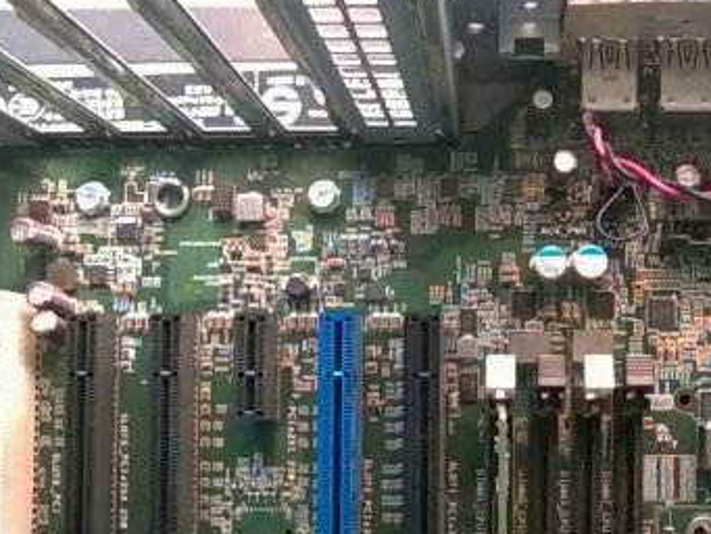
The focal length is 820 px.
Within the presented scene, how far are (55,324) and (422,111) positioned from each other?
3.95 inches

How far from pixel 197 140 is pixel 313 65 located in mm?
62

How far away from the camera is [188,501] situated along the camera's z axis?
203mm

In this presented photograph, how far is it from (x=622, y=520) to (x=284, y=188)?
0.117m

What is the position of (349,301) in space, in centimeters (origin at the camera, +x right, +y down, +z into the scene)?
(-0.1, 0.9, 20.6)

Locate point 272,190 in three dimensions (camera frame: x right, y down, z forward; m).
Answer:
(-0.020, -0.019, 0.213)

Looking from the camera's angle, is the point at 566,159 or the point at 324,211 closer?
the point at 566,159

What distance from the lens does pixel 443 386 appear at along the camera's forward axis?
0.639 ft

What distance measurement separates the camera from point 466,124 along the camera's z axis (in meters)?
0.207

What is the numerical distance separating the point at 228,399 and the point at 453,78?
0.095 metres

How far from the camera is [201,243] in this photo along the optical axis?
8.44 inches

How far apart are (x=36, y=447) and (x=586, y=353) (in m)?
0.138

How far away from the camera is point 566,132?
0.202m

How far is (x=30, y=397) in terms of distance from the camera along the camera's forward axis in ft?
0.698

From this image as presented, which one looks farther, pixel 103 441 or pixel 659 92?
pixel 103 441

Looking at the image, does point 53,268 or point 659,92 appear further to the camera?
point 53,268

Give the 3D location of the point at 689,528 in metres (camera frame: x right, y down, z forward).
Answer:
(0.080, 0.063, 0.184)

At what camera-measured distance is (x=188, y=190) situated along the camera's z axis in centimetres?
21.6

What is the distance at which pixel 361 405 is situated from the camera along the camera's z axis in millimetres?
201

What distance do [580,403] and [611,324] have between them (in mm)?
22

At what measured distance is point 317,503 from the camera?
193 mm
